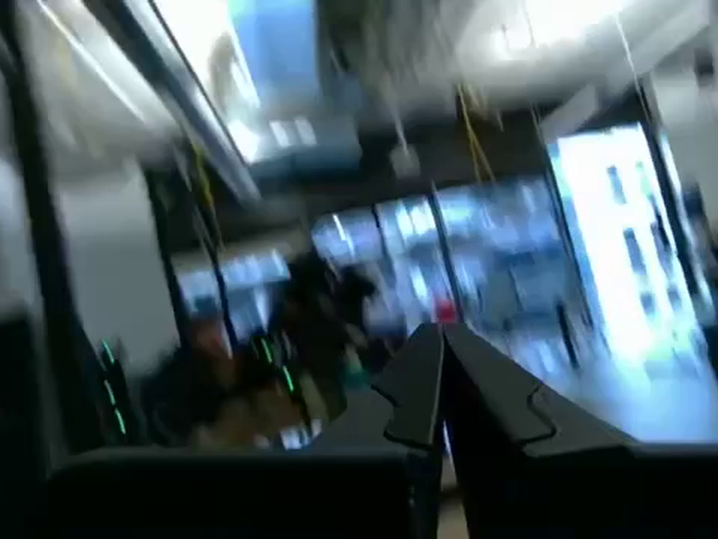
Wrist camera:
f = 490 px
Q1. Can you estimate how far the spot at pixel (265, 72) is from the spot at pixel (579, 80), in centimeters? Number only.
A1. 262.5

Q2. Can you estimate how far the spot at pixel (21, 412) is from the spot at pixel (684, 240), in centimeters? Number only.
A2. 442.2

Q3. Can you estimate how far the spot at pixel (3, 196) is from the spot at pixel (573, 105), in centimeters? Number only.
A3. 419.0

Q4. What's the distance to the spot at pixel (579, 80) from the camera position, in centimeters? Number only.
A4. 402.8

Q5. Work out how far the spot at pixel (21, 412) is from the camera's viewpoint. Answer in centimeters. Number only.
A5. 226.3

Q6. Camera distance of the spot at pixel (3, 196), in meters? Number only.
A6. 2.654

